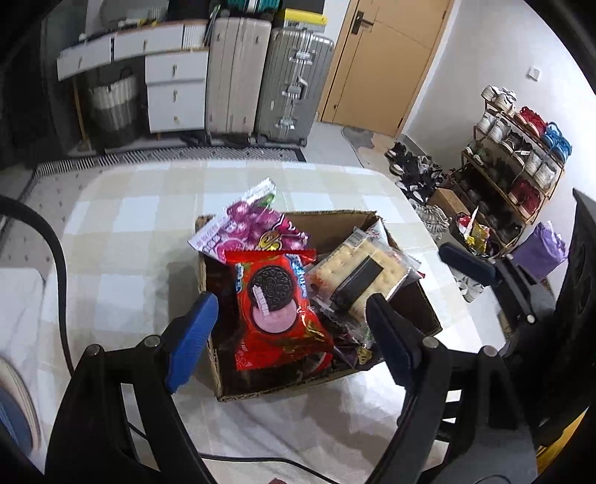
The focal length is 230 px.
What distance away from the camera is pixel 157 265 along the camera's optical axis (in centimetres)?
26.9

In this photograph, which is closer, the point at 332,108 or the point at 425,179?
the point at 425,179

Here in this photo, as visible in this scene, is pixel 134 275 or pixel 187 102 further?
pixel 187 102

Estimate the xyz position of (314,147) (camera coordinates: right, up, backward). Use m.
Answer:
(0.151, 0.680, -1.665)

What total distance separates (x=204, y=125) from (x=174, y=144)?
25.7 cm

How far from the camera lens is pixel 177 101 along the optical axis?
1159 mm

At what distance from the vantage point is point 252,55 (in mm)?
1052

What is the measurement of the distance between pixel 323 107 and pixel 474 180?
58.00 inches

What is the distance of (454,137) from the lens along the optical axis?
5.102ft

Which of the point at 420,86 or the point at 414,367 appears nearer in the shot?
the point at 414,367

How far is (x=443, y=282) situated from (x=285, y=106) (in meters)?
1.432

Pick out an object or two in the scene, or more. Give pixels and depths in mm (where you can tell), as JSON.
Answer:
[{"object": "cardboard box", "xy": [425, 317]}, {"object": "red Oreo packet", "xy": [275, 309], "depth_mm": 149}, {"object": "clear cracker packet", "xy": [361, 271]}, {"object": "purple grape-candy bag", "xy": [245, 227], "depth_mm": 187}, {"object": "checked table", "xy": [130, 223], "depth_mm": 299}, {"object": "shoe rack", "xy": [522, 156]}]

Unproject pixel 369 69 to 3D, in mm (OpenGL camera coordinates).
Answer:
(687, 1525, -1611)

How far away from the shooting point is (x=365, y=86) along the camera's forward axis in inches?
69.07

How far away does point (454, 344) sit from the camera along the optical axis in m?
0.265

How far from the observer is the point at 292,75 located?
3.895 ft

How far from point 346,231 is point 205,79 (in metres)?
1.418

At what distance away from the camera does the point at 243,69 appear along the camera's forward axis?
1117 millimetres
